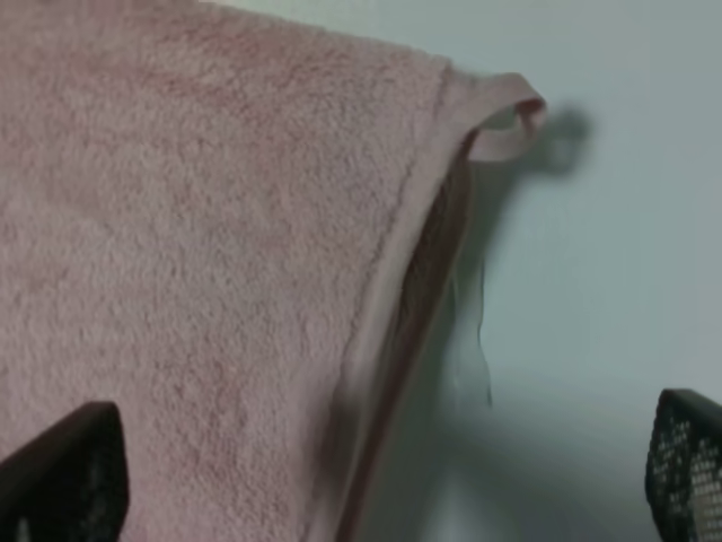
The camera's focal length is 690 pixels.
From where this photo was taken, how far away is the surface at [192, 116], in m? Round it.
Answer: 0.17
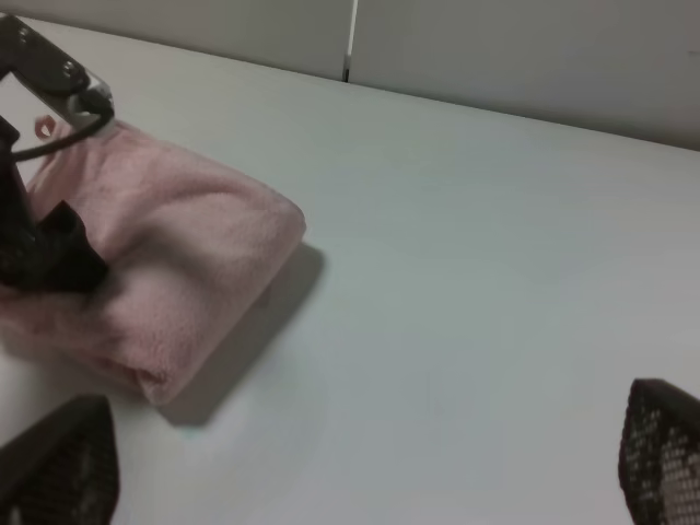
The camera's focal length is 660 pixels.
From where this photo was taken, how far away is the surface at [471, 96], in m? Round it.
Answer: 0.69
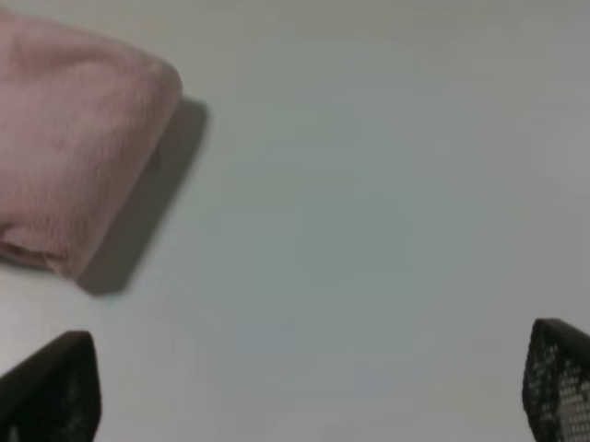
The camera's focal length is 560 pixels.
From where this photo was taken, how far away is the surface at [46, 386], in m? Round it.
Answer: 0.09
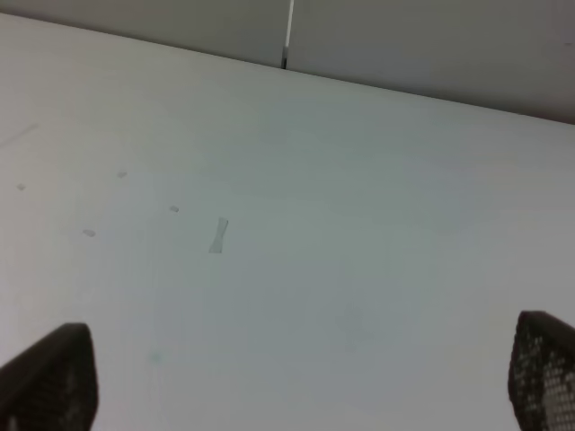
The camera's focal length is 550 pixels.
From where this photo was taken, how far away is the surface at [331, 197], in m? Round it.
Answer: 0.53
